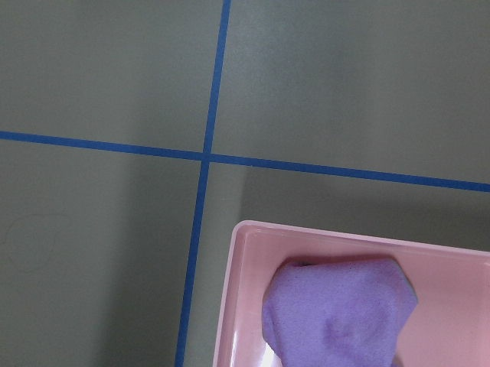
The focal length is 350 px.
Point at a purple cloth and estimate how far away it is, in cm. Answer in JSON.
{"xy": [332, 315], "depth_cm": 38.6}
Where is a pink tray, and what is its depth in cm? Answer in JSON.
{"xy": [446, 332], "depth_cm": 39.9}
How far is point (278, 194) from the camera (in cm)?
42.6
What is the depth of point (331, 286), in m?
0.387
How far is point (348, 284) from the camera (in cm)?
38.8
